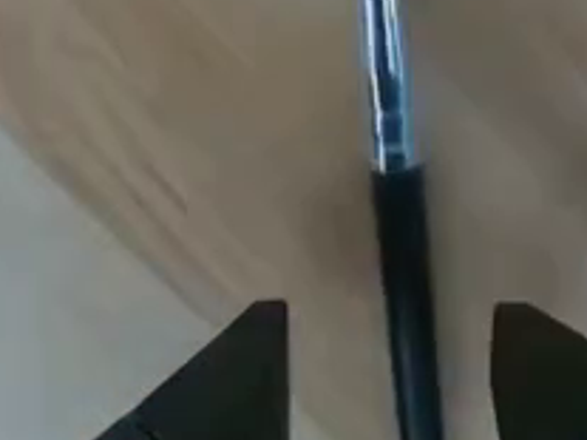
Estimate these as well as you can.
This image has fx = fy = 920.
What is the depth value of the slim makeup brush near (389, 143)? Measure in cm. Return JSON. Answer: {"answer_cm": 10.6}
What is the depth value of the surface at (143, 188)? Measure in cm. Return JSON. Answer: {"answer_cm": 11.3}
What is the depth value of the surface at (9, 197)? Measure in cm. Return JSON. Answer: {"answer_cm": 11.6}
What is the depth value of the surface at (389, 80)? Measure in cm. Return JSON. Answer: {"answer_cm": 10.4}
